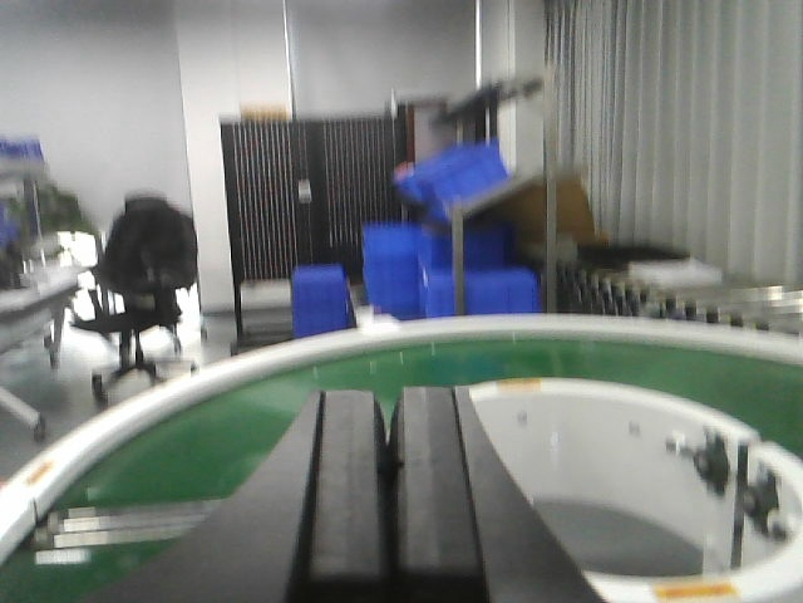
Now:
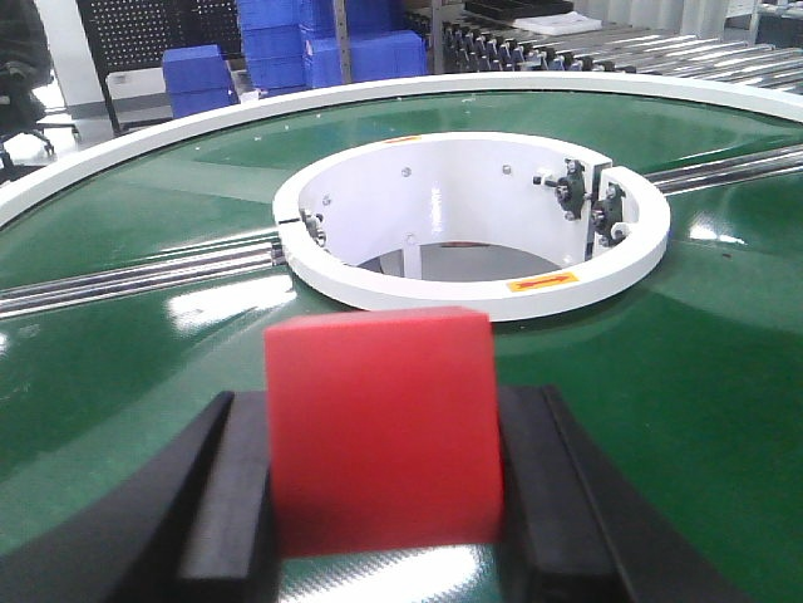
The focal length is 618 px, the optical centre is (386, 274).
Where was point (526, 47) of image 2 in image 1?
[643, 291]
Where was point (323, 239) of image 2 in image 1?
hidden
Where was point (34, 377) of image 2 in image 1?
out of view
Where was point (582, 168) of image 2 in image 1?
[724, 439]
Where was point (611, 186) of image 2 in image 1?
[763, 468]
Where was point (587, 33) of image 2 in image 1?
[708, 282]
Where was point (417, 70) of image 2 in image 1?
[529, 305]
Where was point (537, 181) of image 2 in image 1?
[671, 446]
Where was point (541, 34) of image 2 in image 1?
[658, 279]
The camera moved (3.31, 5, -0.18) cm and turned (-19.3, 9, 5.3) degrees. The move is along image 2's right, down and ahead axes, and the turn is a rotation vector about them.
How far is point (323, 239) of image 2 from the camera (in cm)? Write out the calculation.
In image 1: hidden, so can't triangulate
Depth by eye ≈ 100.8 cm
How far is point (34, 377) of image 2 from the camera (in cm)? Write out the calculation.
In image 1: out of view, so can't triangulate
Depth by eye ≈ 70.6 cm
